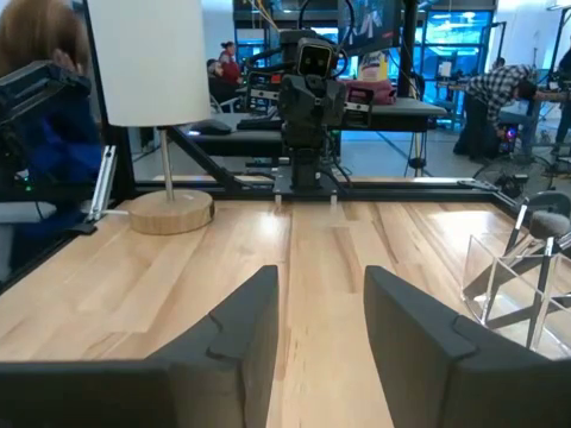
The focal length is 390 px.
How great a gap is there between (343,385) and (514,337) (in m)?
0.178

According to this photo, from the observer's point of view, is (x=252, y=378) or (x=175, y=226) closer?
(x=252, y=378)

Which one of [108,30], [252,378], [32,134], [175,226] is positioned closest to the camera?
[252,378]

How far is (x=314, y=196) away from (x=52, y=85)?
590 mm

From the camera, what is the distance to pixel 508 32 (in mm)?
4080

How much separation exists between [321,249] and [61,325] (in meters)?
0.329

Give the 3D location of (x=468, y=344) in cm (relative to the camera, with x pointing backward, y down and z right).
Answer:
(-6.4, 2.2, 3.1)

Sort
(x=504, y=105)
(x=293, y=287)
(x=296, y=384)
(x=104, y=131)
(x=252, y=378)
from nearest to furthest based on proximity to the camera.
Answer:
(x=252, y=378), (x=296, y=384), (x=293, y=287), (x=104, y=131), (x=504, y=105)

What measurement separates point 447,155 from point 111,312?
12.904 ft

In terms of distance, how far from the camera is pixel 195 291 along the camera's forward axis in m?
0.444

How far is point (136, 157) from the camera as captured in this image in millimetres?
771

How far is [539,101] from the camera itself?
11.828 ft

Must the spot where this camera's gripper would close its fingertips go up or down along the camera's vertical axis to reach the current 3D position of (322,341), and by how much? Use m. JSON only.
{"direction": "down", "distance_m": 0.102}

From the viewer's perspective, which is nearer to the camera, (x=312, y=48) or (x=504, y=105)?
(x=312, y=48)

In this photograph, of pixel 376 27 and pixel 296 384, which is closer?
pixel 296 384

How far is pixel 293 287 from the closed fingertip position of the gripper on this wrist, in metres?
0.353

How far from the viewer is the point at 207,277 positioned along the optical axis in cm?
47.7

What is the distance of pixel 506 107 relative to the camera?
369.1 cm

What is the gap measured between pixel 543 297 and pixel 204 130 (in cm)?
100.2

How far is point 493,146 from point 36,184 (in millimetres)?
3920

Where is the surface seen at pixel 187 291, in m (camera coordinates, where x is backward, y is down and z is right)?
(-0.444, 0.090, -0.113)

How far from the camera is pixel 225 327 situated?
6.7cm

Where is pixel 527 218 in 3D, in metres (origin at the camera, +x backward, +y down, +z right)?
(-0.422, 0.005, 0.269)

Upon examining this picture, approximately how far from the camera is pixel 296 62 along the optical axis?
0.561 m

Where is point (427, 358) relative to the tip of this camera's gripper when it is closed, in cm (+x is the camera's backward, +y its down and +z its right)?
(4.0, 0.7, 1.4)

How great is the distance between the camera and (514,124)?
3.691 meters

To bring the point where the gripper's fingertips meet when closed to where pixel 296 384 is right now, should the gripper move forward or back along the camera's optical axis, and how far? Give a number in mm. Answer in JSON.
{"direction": "forward", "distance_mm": 204}
